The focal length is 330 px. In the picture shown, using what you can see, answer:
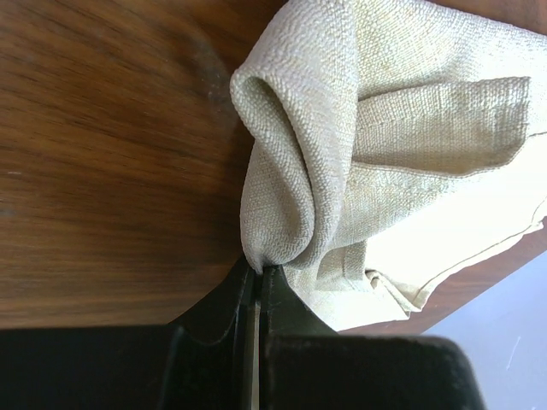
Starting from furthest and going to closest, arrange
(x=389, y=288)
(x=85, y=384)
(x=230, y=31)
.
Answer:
(x=389, y=288) → (x=230, y=31) → (x=85, y=384)

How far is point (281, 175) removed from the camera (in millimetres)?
99

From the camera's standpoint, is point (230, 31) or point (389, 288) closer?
point (230, 31)

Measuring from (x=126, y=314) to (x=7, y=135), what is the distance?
9.9cm

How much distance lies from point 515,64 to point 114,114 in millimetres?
138

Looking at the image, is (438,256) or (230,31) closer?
(230,31)

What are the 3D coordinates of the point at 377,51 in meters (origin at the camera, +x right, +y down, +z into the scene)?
(0.029, -0.046, 0.097)

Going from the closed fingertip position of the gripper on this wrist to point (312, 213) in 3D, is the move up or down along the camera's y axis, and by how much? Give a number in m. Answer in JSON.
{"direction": "up", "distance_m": 0.023}

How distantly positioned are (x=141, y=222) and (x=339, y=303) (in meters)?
0.148

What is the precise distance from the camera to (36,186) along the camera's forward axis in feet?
0.286

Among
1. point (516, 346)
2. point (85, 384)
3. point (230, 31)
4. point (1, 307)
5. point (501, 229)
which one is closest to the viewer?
point (85, 384)

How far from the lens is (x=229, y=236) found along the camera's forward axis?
0.453ft

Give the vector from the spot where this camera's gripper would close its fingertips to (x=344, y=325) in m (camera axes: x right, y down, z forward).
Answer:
(0.056, 0.063, 0.099)

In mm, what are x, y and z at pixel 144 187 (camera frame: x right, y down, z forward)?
(-41, -6, 102)

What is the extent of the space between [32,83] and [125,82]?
0.060 feet

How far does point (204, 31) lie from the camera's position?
0.250 feet

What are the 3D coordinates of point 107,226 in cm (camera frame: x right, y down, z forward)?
(-5.6, 0.6, 10.8)

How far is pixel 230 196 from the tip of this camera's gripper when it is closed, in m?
0.041

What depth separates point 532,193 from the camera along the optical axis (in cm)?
23.8

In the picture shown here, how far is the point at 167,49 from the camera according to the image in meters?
0.076

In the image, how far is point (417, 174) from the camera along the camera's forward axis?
12.3 centimetres

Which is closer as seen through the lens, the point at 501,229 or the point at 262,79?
the point at 262,79

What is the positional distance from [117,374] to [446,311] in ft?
1.923

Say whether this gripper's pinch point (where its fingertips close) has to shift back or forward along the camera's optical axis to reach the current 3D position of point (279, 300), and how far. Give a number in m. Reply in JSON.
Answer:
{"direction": "back", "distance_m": 0.055}

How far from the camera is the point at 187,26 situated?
2.91 inches

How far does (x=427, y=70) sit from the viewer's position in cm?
10.8
